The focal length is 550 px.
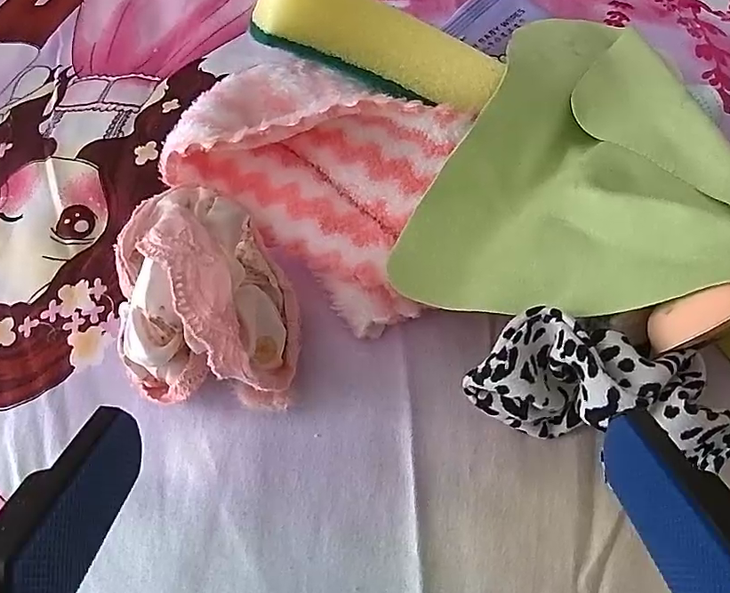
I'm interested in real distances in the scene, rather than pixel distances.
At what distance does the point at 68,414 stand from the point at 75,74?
0.658 ft

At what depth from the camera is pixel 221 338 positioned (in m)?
0.142

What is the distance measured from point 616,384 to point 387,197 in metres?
0.102

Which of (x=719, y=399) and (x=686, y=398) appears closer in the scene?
(x=686, y=398)

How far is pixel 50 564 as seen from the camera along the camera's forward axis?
6.9 cm

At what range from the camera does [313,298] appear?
0.196 metres

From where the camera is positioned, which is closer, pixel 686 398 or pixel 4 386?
pixel 686 398

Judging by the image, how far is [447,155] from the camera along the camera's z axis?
176 mm

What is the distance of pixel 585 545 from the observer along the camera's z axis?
0.154 metres

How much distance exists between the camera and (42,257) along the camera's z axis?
0.213 m

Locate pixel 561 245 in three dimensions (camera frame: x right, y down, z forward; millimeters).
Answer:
(58, -14, 154)

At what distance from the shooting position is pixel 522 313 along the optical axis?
0.143 m

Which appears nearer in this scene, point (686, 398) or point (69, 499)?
point (69, 499)

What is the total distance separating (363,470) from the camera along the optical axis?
0.170 m

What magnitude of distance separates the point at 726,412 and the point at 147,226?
18.3 centimetres

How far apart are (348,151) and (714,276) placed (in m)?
0.127

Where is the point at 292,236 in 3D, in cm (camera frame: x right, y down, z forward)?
(-2.5, -2.1, 18.8)

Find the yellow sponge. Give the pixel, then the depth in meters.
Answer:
(373, 36), 0.171 meters

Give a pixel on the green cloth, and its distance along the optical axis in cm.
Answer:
[596,188], 15.5 cm
